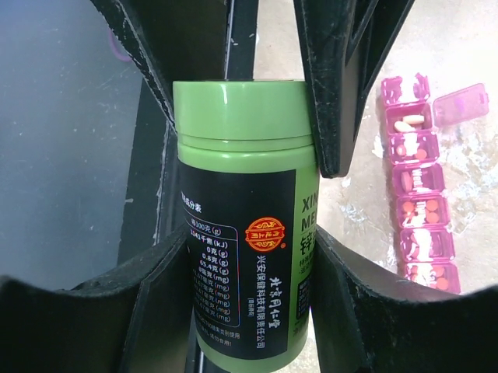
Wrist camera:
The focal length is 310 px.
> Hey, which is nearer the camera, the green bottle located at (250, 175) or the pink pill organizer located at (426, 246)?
green bottle
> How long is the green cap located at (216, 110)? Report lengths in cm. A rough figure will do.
4
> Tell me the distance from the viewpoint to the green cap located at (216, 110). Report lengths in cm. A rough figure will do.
8
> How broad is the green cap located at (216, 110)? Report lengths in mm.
15
